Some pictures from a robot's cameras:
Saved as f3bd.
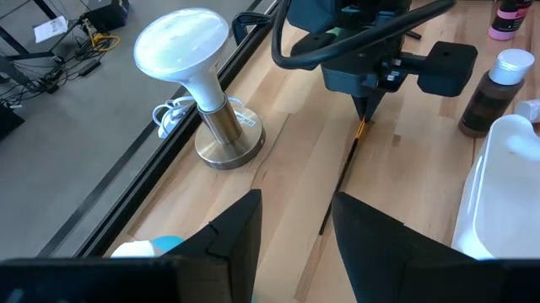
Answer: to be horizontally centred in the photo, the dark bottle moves left.
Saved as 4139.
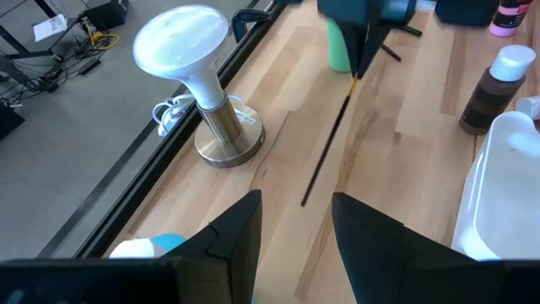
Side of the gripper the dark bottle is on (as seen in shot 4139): right
